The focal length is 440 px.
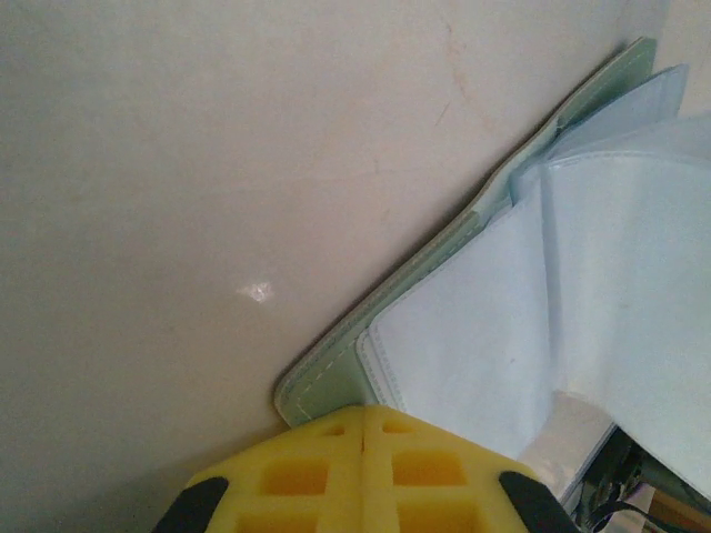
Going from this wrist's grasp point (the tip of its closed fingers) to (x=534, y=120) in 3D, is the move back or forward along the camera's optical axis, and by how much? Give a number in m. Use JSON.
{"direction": "forward", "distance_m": 0.020}

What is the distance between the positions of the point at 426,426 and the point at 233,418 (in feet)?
0.111

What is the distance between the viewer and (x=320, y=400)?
82 millimetres

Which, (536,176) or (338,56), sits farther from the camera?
(536,176)

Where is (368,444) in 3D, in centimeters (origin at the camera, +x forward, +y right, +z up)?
(7.2, 0.2, -3.0)

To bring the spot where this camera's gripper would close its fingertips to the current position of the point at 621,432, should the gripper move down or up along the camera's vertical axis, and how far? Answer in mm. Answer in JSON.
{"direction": "down", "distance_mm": 90}

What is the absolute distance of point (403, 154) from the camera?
0.273ft

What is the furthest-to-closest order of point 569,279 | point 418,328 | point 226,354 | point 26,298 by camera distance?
point 569,279
point 418,328
point 226,354
point 26,298

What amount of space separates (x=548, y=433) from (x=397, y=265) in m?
0.155

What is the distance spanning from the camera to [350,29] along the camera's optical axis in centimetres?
6.7

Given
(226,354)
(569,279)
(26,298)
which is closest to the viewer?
(26,298)

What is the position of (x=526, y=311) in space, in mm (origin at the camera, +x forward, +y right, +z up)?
(129, 50, -14)

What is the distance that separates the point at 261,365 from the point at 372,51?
55mm

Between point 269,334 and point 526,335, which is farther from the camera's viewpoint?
point 526,335

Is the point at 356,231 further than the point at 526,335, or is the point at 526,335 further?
the point at 526,335

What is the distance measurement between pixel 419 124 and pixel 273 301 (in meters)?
0.043

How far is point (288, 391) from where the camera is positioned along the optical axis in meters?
0.077

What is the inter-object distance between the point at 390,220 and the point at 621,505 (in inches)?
14.87

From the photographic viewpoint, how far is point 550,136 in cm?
11.5

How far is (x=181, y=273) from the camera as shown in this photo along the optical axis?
2.35 inches

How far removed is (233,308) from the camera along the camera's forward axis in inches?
2.63

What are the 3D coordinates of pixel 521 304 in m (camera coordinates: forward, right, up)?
(0.126, 0.048, -0.011)

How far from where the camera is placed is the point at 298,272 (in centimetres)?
7.4

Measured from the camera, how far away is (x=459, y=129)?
0.093 metres

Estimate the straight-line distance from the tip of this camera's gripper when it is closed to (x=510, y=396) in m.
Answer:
0.070

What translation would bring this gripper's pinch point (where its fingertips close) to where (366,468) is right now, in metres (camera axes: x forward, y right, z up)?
(-0.029, 0.000, 0.005)
